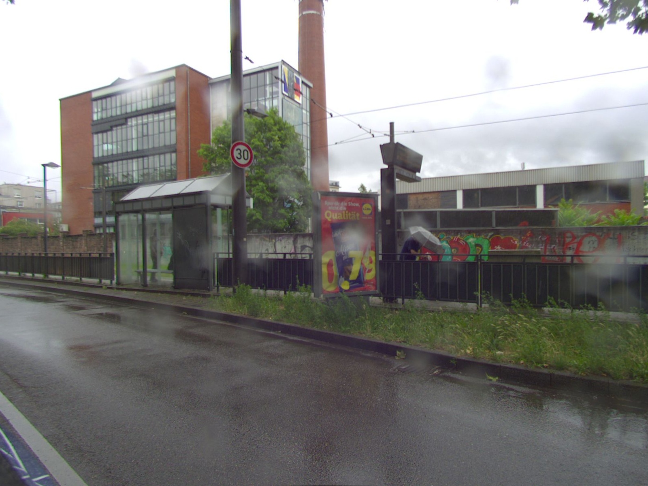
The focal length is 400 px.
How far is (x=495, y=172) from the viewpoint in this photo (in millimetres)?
22046

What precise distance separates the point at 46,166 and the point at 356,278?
1502 cm

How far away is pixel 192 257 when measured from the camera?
10846 mm

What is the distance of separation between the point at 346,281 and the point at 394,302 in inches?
49.9

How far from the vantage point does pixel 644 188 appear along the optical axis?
1915 centimetres

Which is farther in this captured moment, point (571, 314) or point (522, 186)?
point (522, 186)

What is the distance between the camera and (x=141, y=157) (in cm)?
4014

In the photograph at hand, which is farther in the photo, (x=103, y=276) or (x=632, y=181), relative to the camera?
(x=632, y=181)

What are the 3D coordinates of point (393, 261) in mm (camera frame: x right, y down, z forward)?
(1372, 351, 7912)

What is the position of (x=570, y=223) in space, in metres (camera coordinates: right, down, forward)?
(10.36, -0.81, 16.85)

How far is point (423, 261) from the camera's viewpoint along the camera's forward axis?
760cm

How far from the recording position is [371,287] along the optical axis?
24.9ft

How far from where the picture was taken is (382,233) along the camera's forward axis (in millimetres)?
8081

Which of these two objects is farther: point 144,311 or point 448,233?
point 448,233

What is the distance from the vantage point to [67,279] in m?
15.3

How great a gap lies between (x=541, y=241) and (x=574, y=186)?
6.92 meters

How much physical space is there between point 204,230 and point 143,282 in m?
3.03

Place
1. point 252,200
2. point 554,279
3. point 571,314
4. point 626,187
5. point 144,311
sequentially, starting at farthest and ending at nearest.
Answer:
point 626,187, point 252,200, point 144,311, point 554,279, point 571,314

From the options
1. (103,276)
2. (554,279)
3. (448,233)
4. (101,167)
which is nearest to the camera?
(554,279)

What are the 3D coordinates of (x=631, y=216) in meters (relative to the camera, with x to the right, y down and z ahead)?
(11.93, -0.99, 15.54)

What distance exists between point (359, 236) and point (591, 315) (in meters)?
3.81

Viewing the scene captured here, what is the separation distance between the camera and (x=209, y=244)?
1058 centimetres

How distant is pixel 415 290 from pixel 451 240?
383 inches
